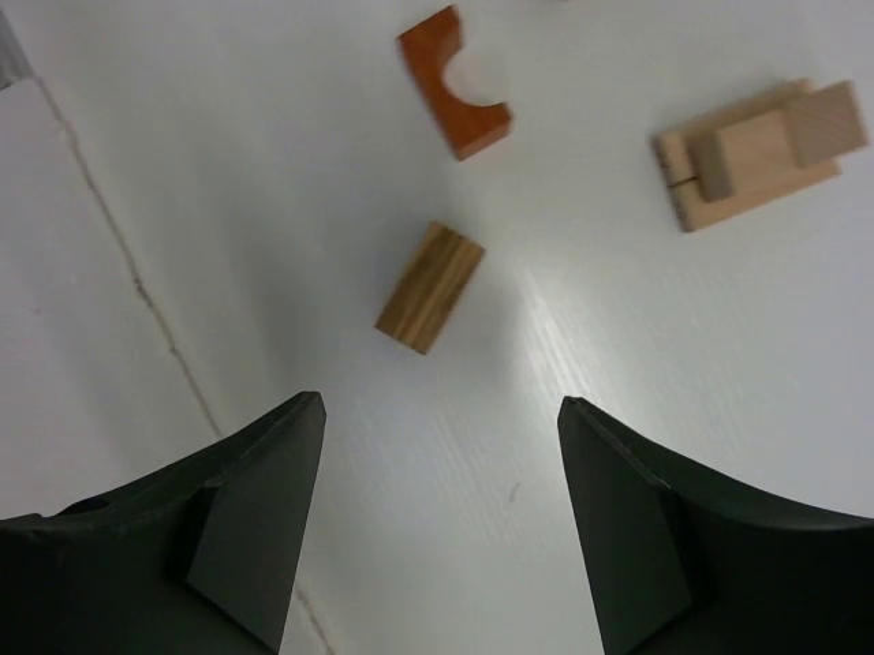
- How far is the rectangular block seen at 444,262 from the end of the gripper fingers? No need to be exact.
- 12 centimeters
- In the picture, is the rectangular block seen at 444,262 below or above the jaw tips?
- above
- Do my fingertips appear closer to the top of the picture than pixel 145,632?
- yes
